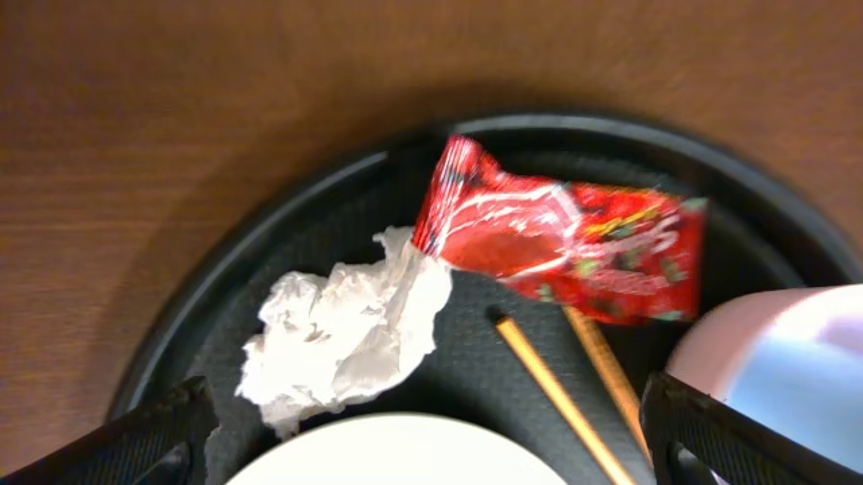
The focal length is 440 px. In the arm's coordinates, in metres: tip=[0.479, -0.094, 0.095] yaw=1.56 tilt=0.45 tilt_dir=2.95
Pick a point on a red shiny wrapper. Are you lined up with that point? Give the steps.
Red shiny wrapper: at (591, 247)
Going straight down, the gripper lands at: (414, 329)
Offset right in the image: about 0.074 m
Offset up in the image: about 0.032 m
Image right, in the arm's axes = (cos(yaw), sin(yaw)) = (cos(1.56), sin(1.56)) = (0.011, 1.000)
Image up, in the arm's axes = (-sin(yaw), cos(yaw)) = (-1.000, 0.011)
Move = offset right * image right + offset up * image up = 0.074 * (0.011, 1.000) + 0.032 * (-1.000, 0.011) = (-0.031, 0.074) m
Target = tip + move = (0.479, -0.094) + (-0.031, 0.074) = (0.448, -0.020) m
Length of the move = sqrt((-0.031)^2 + 0.074^2) = 0.080 m
Lined up (within 0.02 m)? 0.080 >= 0.02, so no
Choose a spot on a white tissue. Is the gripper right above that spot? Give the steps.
White tissue: at (343, 344)
Going straight down, the gripper lands at: (414, 329)
Offset right in the image: about -0.028 m
Offset up in the image: about -0.008 m
Image right, in the arm's axes = (cos(yaw), sin(yaw)) = (cos(1.56), sin(1.56)) = (0.011, 1.000)
Image up, in the arm's axes = (-sin(yaw), cos(yaw)) = (-1.000, 0.011)
Move = offset right * image right + offset up * image up = -0.028 * (0.011, 1.000) + (-0.008) * (-1.000, 0.011) = (0.008, -0.028) m
Target = tip + move = (0.479, -0.094) + (0.008, -0.028) = (0.487, -0.122) m
Length of the move = sqrt(0.008^2 + (-0.028)^2) = 0.029 m
Lined up (within 0.02 m)? 0.029 >= 0.02, so no
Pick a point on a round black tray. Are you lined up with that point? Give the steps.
Round black tray: at (774, 248)
Going straight down, the gripper lands at: (414, 329)
Offset right in the image: about 0.170 m
Offset up in the image: about 0.032 m
Image right, in the arm's axes = (cos(yaw), sin(yaw)) = (cos(1.56), sin(1.56)) = (0.011, 1.000)
Image up, in the arm's axes = (-sin(yaw), cos(yaw)) = (-1.000, 0.011)
Move = offset right * image right + offset up * image up = 0.170 * (0.011, 1.000) + 0.032 * (-1.000, 0.011) = (-0.030, 0.170) m
Target = tip + move = (0.479, -0.094) + (-0.030, 0.170) = (0.449, 0.076) m
Length of the move = sqrt((-0.030)^2 + 0.170^2) = 0.173 m
Lined up (within 0.02 m)? 0.173 >= 0.02, so no
